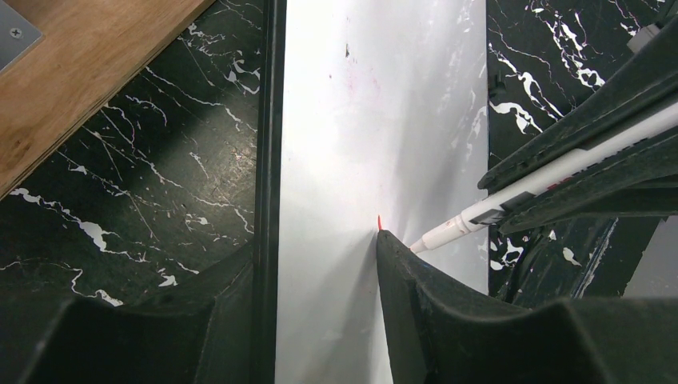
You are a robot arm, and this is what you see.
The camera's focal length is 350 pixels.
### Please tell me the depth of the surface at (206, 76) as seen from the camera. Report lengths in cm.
30.2 centimeters from the camera.

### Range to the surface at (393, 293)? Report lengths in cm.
Maybe 10.5 centimeters.

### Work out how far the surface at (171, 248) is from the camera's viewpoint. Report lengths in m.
The surface at (171, 248) sits about 0.288 meters away.

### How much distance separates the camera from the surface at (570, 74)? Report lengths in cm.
The camera is 39.7 centimeters from the surface at (570, 74).

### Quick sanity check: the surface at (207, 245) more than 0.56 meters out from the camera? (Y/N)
N.

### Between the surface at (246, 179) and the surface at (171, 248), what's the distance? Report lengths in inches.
They're about 3.3 inches apart.

